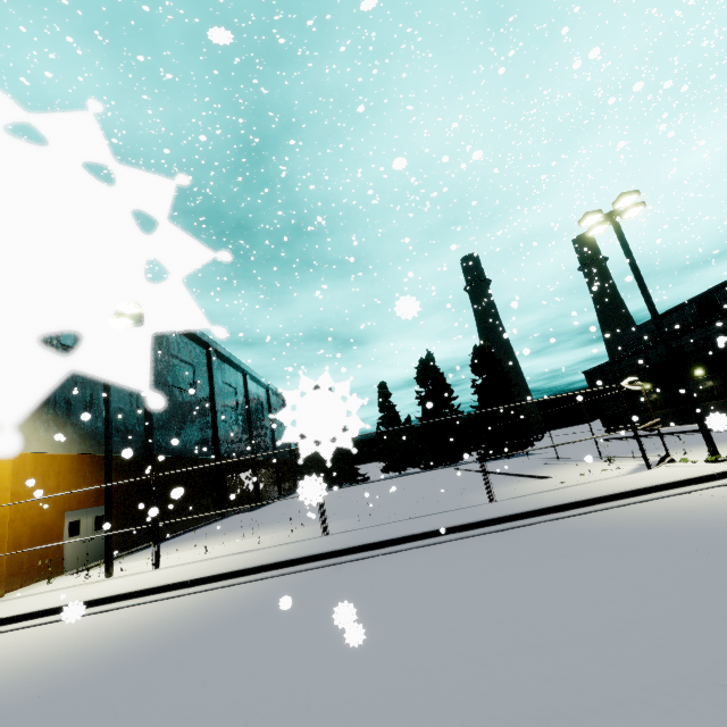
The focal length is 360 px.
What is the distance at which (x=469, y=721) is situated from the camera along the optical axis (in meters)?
3.12

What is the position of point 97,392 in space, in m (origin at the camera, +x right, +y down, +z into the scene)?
(-14.13, 1.54, 19.28)

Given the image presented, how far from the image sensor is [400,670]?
4.06 meters

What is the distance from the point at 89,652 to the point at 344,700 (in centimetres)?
568

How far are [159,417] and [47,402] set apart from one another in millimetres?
7922

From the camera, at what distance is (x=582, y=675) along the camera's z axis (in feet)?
11.2

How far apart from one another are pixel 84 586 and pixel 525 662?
13381mm

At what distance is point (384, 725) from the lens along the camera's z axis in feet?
10.7

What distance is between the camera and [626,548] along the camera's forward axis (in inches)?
252

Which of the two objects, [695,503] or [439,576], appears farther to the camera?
[695,503]

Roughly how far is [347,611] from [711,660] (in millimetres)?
3395

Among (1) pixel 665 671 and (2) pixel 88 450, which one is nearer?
(1) pixel 665 671

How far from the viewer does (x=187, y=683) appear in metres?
4.70

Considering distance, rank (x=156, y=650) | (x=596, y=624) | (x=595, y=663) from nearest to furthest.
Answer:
1. (x=595, y=663)
2. (x=596, y=624)
3. (x=156, y=650)

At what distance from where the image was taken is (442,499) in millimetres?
16109

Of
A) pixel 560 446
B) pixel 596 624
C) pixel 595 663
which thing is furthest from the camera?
pixel 560 446

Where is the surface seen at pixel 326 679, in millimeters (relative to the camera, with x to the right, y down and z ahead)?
(-422, 3617, 4156)

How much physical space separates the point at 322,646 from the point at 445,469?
33.3m

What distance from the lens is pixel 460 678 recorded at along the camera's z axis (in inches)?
146

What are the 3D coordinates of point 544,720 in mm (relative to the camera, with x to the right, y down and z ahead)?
(1485, 2927, 2979)

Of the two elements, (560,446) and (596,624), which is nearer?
(596,624)

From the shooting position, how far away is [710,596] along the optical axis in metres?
4.32

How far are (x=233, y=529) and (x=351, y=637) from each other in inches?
820
